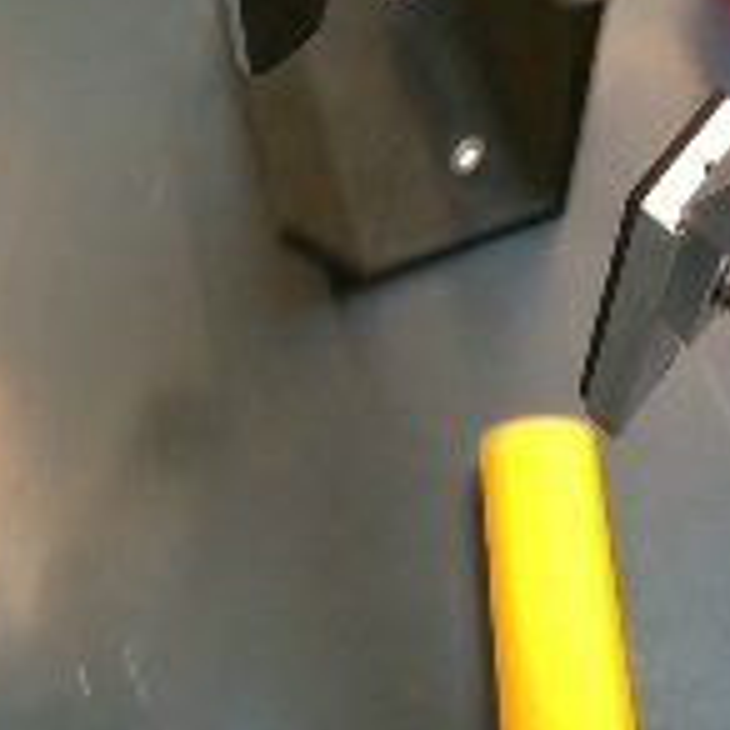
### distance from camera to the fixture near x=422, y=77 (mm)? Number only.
302

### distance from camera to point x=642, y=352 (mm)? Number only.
121

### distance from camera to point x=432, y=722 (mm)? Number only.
216

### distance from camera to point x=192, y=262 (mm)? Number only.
282

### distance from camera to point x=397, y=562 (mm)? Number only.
235

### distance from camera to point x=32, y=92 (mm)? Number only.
318

